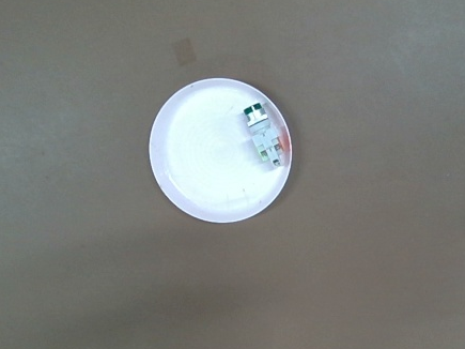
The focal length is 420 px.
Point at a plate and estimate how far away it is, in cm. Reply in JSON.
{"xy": [208, 166], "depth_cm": 55.5}
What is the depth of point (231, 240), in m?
0.58
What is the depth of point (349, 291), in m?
0.59
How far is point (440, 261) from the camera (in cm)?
57.7
